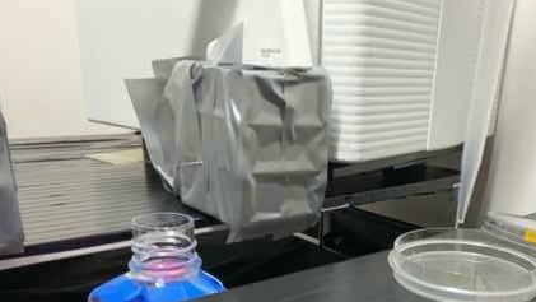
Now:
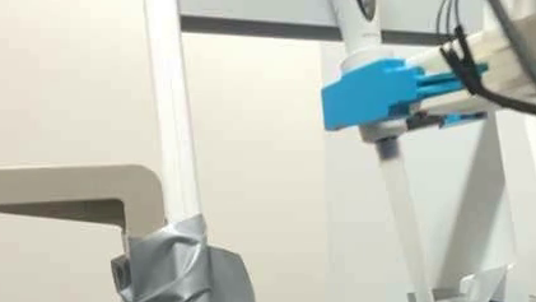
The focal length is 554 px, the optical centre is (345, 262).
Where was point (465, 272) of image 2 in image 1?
[211, 38]
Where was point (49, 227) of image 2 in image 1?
out of view
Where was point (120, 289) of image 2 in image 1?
out of view
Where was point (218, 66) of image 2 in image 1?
out of view
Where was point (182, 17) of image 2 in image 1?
out of view
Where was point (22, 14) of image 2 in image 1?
out of view
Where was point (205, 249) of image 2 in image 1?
out of view
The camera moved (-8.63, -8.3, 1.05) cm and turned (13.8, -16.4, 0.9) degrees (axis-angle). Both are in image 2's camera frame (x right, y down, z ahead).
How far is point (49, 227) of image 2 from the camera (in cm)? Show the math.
Same point in image 1: out of view, so can't triangulate
Depth by eye ≈ 99.6 cm
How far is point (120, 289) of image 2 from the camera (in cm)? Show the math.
Same point in image 1: out of view, so can't triangulate
Depth by eye ≈ 34.2 cm
